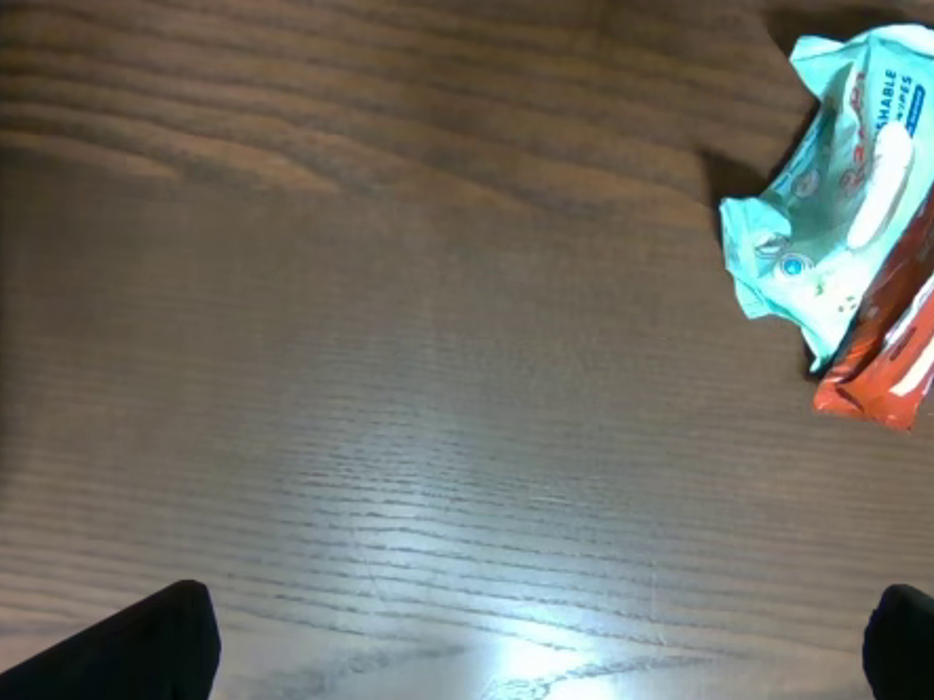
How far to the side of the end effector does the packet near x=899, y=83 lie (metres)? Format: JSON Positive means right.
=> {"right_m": 0.121}
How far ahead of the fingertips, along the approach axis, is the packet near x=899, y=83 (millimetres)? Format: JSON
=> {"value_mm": 177}
